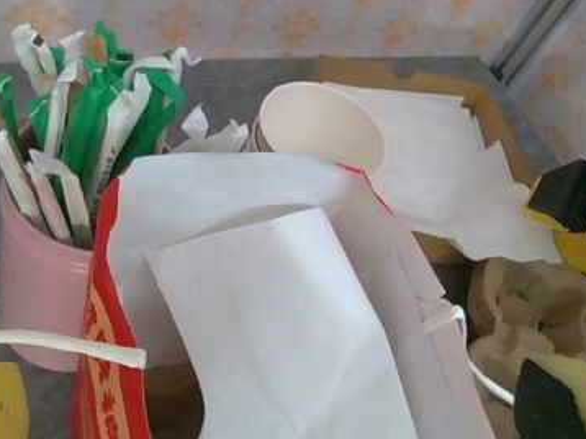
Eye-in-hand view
If the paper bag @ [171, 200] were shoved to the left across the picture, would it head toward the edge or the middle? Answer: The edge
In photo terms, if a rope tied to the pink cup @ [43, 274] is pulled rightwards, does the pink cup @ [43, 274] move away from the centre or toward the centre? Answer: Toward the centre
Where should a highlight box go to cover the paper bag @ [171, 200], right or left? Answer: Left
